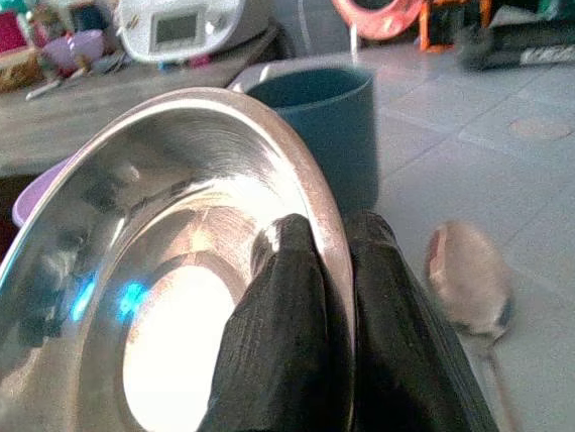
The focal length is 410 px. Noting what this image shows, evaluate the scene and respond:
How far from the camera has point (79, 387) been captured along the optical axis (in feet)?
0.504

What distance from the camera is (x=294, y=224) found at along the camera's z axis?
3.28 inches

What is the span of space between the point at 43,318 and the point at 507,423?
17.7 centimetres

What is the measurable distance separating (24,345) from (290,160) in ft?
0.427

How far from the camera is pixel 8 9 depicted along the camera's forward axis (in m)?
1.034

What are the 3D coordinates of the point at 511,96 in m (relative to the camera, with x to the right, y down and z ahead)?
(0.218, -0.116, 0.393)

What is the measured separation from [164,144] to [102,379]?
90 mm

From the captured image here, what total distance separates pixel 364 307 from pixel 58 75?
43.33 inches

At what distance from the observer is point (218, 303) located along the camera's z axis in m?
0.139

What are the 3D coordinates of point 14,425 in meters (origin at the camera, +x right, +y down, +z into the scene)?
(-0.093, 0.072, 0.143)

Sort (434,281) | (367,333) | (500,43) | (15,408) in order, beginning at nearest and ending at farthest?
(367,333) → (15,408) → (434,281) → (500,43)

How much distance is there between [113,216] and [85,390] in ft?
0.213

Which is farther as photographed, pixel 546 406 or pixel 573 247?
pixel 573 247

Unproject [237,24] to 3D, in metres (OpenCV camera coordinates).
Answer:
(-0.092, -0.352, 0.748)

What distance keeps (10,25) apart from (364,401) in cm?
128.1

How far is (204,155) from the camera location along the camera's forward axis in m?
0.141

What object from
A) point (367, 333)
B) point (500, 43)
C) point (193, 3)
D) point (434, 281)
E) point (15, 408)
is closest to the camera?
point (367, 333)

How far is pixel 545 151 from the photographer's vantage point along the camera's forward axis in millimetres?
298

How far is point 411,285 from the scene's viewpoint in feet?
0.220

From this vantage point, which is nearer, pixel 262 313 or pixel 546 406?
pixel 262 313

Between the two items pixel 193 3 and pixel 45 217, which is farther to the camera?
pixel 193 3

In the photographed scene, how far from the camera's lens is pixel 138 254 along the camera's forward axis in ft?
0.533

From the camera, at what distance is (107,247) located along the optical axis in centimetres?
16.3
